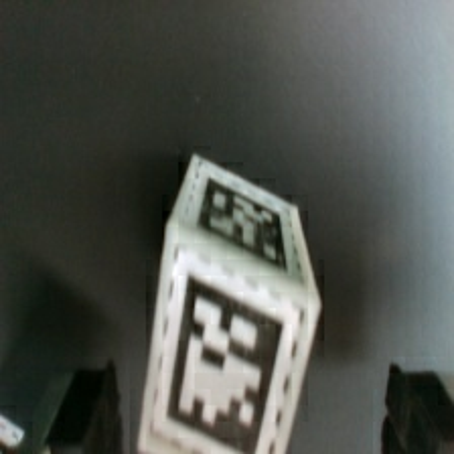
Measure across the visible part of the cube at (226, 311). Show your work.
Physical size ≈ 3.1 cm
Edges: (156, 302), (315, 324)
Size in pixels = sqrt((315 - 156)^2 + (324 - 302)^2) = 161 px
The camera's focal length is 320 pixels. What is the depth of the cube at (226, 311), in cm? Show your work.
Depth = focal length * physical size / size in pixels = 320 * 3.1 / 161 = 6.2 cm
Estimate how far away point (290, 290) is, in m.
0.06
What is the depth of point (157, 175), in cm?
9.0
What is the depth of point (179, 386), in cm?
6.7
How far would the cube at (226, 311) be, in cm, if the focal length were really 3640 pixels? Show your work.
Depth = focal length * physical size / size in pixels = 3640 * 3.1 / 161 = 70.1 cm
